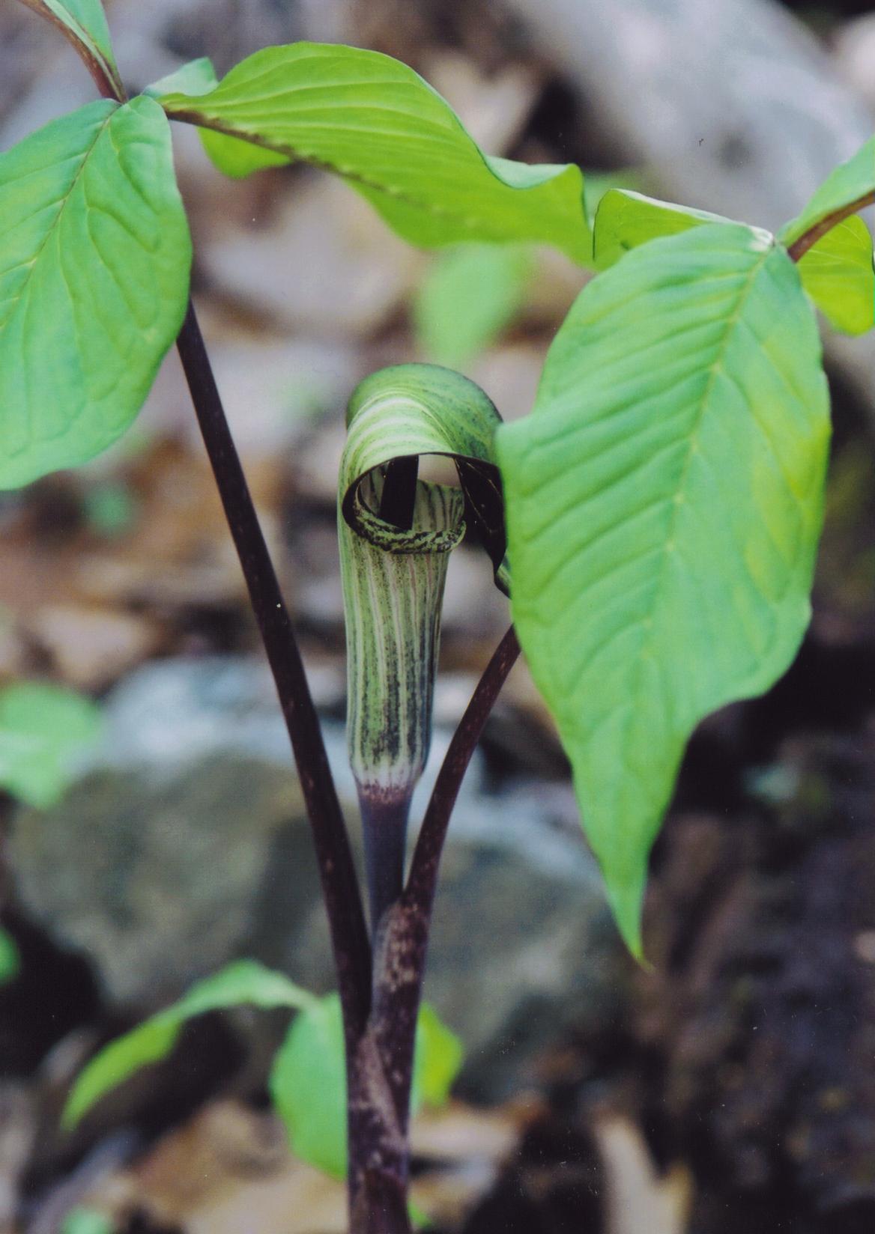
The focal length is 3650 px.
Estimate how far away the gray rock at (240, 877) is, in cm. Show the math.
Edge pixels: (92, 750), (604, 1009)
Physical span ≈ 18.6 cm
Span in pixels = sqrt((604 - 92)^2 + (1009 - 750)^2) = 574 px
Distance from the camera = focal length * physical span / span in pixels = 3650 * 18.6 / 574 = 118.3 cm
